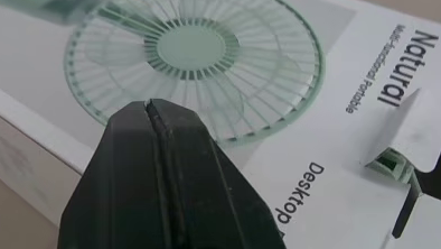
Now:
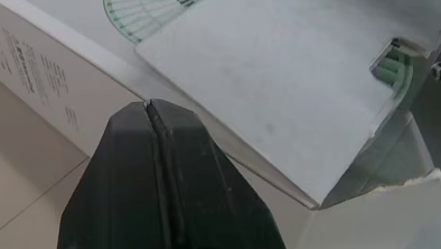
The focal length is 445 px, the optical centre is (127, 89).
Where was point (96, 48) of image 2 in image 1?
[60, 134]
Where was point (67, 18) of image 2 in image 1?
[25, 94]
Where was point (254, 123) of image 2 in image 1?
hidden
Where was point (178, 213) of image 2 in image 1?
on the gripper
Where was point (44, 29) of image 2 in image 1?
out of view
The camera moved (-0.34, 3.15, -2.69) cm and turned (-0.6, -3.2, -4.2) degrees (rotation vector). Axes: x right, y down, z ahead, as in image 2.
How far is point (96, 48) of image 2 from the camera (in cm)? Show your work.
Same point in image 1: (60, 134)
Lens distortion: small
Corrected for the turn = (60, 134) rotated by (0.6, 3.2, 4.2) degrees = (82, 125)
Shift in y = 125 - 48 = 77 px
Pixels from centre = 125 - 89 = 36 px
Depth = (focal length · move down - pixels from centre · move ahead) / shift = (445 · 3.15 - 36 · (-2.69)) / 77 = (1401.75 - (-96.84)) / 77 = 1498.59 / 77 = 19.5 cm
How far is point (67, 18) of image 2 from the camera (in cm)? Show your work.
Same point in image 1: (25, 94)
Lens distortion: small
Corrected for the turn = (25, 94) rotated by (0.6, 3.2, 4.2) degrees = (51, 83)
Shift in y = 83 - 18 = 65 px
Pixels from centre = 83 - 89 = -6 px
Depth = (focal length · move down - pixels from centre · move ahead) / shift = (445 · 3.15 - (-6) · (-2.69)) / 65 = (1401.75 - 16.14) / 65 = 1385.61 / 65 = 21.3 cm
